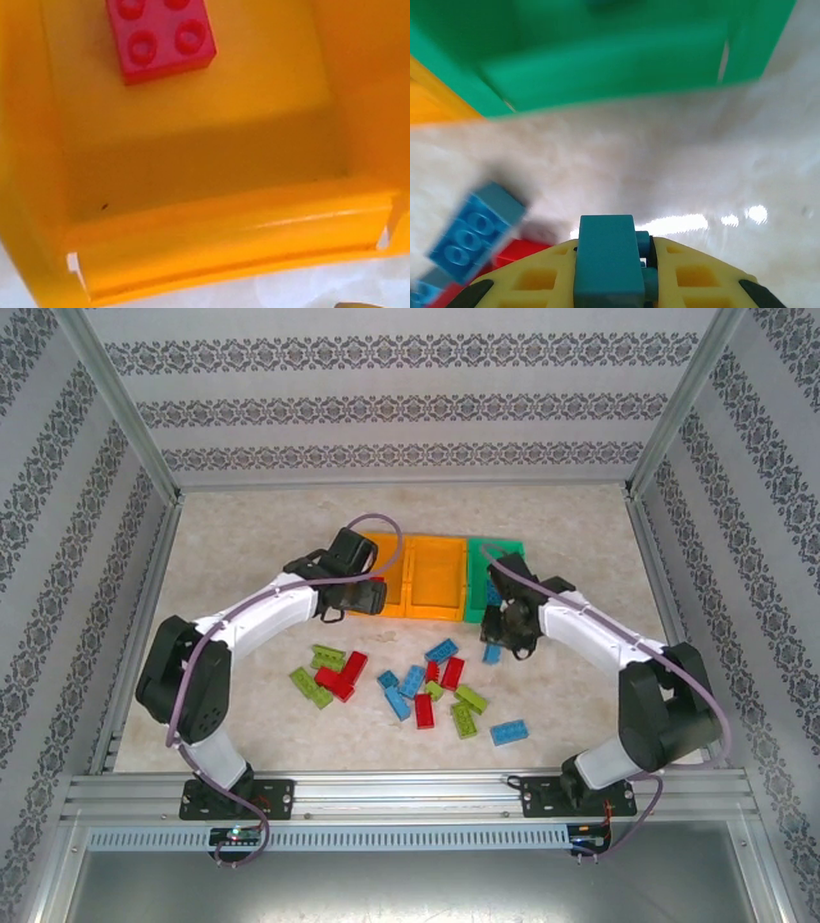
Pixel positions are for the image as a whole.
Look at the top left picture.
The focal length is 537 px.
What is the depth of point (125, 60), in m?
0.17
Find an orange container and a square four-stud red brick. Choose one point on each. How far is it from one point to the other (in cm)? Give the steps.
Orange container: at (224, 257), depth ≈ 15.2 cm
Square four-stud red brick: at (160, 25), depth ≈ 17.6 cm
Gap in the image plane ≈ 7.3 cm
Depth gap = 17.6 - 15.2 = 2.4 cm
Total distance = sqrt(gap in the image plane^2 + depth gap^2) = sqrt(7.3^2 + 2.4^2) = 7.7 cm
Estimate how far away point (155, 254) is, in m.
0.15
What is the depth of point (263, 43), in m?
0.20
